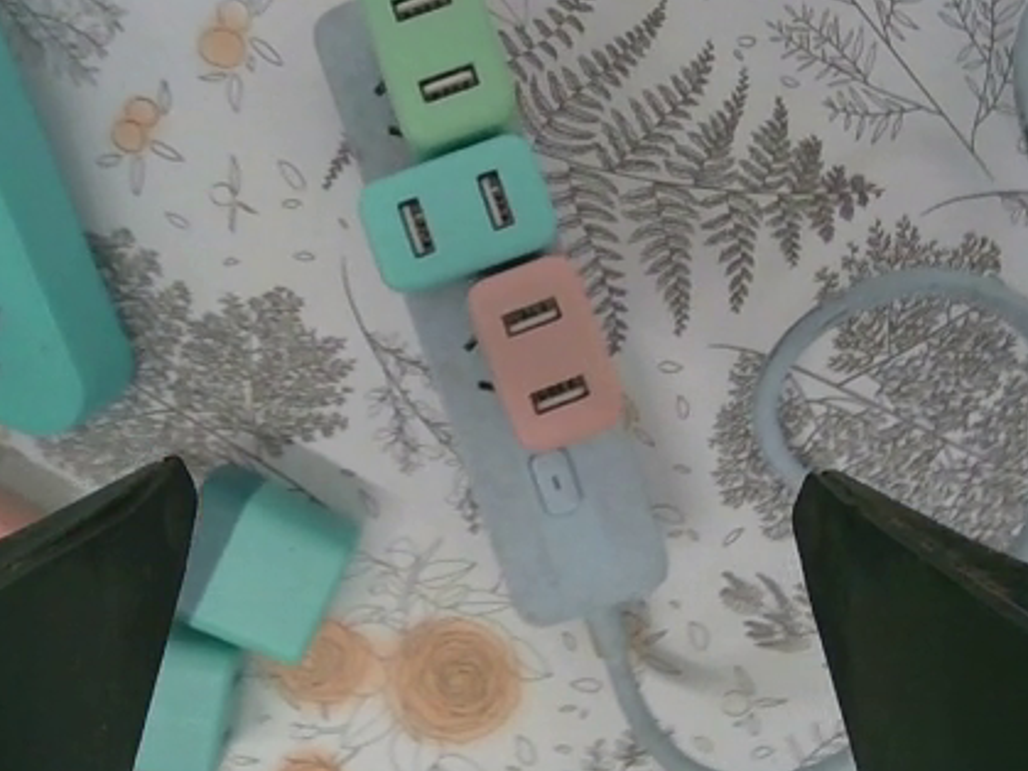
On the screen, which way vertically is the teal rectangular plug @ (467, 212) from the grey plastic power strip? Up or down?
Up
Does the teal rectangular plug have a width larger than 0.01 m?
Yes
